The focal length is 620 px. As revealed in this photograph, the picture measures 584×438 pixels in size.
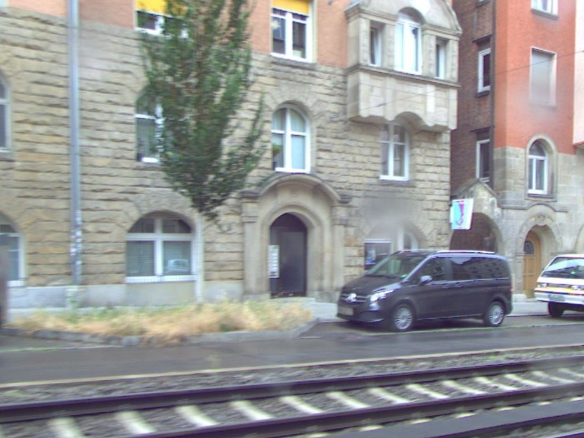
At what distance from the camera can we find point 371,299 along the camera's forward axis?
14378 mm

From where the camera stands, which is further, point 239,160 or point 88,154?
point 88,154

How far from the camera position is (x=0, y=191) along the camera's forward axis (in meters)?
14.2

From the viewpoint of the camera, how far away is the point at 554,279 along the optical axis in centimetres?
1908

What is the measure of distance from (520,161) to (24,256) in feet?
60.2

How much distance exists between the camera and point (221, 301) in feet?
40.3

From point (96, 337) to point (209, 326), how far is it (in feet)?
7.06

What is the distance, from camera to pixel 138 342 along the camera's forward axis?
1074 cm

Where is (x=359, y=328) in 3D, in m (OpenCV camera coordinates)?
(1.46, 2.30, 13.42)

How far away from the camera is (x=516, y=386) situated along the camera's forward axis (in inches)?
288

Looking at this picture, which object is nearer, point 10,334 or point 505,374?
point 505,374

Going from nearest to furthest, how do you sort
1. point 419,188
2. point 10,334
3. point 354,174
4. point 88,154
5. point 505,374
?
point 505,374 < point 10,334 < point 88,154 < point 354,174 < point 419,188

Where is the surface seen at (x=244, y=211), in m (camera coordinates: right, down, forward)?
(-1.33, -0.18, 17.46)

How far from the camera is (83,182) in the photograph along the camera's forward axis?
15257 mm

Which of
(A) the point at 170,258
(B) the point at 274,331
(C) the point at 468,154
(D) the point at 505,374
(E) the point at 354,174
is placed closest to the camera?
(D) the point at 505,374

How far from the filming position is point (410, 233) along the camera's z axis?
72.1 feet

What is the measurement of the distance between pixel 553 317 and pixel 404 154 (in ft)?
23.6

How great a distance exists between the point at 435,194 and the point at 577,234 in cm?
838

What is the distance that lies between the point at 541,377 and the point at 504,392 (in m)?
1.91

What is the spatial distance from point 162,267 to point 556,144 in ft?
56.5

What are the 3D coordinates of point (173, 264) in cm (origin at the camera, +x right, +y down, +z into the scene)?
(-330, 122, 1704)

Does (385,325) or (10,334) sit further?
(385,325)

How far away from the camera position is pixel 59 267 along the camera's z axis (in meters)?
14.9
